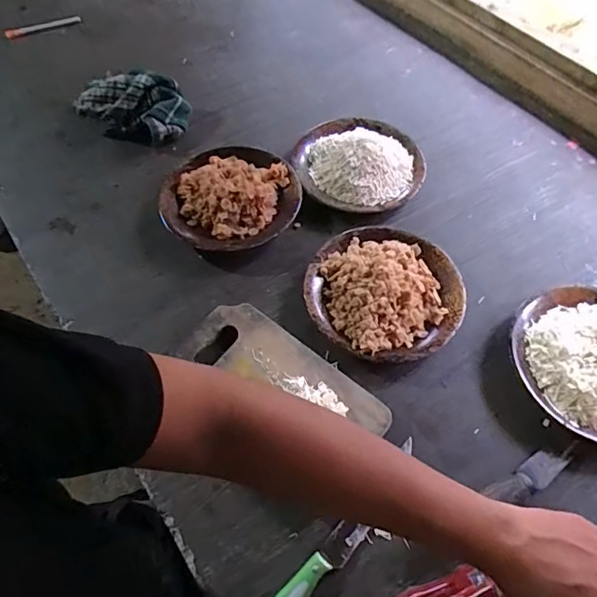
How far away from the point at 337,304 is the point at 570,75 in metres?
0.525

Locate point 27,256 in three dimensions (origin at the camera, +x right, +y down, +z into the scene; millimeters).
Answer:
(-369, -58, 649)

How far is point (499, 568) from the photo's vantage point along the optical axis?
0.361 metres

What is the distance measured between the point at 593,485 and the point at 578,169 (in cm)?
44.9

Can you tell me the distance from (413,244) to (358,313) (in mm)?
131

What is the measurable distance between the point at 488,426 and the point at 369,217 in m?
0.294

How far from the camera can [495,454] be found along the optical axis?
19.78 inches

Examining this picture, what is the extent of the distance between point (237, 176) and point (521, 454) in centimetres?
48.0

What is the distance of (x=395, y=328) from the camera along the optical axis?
53.8 cm

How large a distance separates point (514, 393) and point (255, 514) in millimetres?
303

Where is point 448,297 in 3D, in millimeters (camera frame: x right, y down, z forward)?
(180, -1, 571)

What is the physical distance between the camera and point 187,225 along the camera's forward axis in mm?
636

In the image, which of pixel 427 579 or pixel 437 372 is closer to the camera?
pixel 427 579

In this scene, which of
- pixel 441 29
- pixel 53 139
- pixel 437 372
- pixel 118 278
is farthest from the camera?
pixel 441 29

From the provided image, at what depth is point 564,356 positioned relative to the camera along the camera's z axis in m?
0.512

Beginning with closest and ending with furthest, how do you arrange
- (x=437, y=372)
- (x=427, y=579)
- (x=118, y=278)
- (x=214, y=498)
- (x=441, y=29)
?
(x=427, y=579) < (x=214, y=498) < (x=437, y=372) < (x=118, y=278) < (x=441, y=29)

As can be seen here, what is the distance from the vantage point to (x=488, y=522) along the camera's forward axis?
0.359 m

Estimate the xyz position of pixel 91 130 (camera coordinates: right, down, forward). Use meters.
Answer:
(-0.326, -0.264, 0.750)

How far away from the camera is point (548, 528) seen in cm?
37.2

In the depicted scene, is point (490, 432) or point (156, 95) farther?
point (156, 95)

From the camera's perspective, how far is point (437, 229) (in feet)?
2.090

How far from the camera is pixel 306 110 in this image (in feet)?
2.582

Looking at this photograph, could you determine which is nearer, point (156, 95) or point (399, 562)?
point (399, 562)
